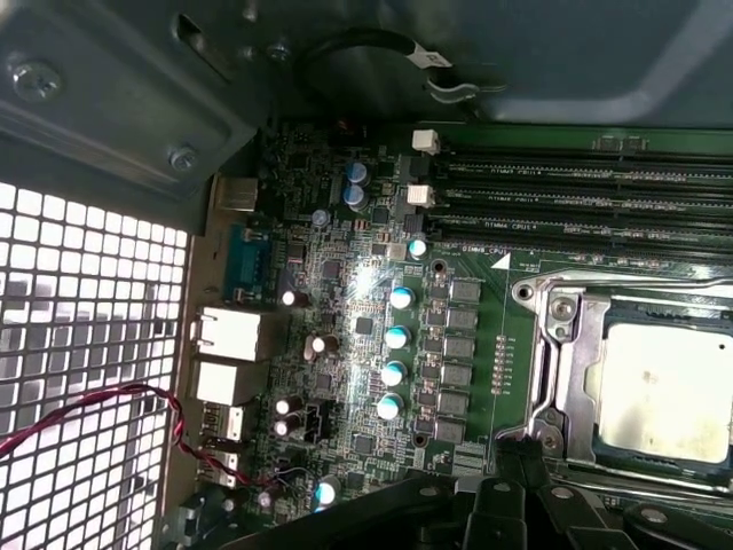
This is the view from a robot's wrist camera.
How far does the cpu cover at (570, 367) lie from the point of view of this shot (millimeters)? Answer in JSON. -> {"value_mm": 156}
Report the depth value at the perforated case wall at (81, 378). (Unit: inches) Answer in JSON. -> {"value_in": 5}
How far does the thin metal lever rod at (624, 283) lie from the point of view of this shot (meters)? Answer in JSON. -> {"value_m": 0.16}
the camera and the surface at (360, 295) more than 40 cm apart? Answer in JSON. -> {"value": false}
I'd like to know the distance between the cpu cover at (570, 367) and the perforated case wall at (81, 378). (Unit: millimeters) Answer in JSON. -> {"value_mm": 151}
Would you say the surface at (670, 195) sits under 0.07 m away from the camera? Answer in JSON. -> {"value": false}
